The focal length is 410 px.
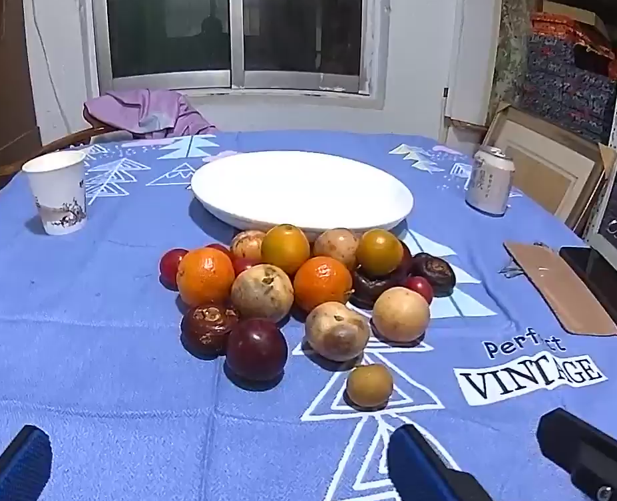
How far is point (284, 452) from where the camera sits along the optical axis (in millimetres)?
201

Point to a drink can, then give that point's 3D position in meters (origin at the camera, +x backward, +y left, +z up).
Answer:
(489, 181), at (-0.548, -0.265, 0.106)

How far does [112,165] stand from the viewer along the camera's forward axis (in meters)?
0.612

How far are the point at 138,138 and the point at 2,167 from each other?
17.86 inches

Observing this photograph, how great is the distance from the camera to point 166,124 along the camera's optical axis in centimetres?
118.2

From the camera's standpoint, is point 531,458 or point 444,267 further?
point 444,267

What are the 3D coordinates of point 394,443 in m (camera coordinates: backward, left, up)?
(-0.101, -0.025, -0.051)

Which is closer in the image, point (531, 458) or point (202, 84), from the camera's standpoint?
point (531, 458)

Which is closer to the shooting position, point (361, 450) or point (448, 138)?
point (361, 450)

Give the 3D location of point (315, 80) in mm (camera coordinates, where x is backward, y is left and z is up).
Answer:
(-1640, -57, 723)

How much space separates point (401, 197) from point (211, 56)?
1.360 m

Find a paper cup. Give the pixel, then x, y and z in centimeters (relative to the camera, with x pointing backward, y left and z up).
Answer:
(56, 192), at (-37.4, 26.1, 7.1)

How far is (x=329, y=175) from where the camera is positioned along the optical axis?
22.34 inches

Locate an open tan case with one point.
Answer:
(584, 297)

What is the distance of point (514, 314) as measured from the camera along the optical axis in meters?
0.348

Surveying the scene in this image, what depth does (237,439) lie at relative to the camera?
0.676ft

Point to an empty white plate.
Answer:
(301,191)

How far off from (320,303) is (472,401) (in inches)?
5.16

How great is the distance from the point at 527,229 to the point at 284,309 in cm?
42.7

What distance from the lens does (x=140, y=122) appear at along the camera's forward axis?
1.185m

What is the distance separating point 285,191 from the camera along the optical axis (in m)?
0.522
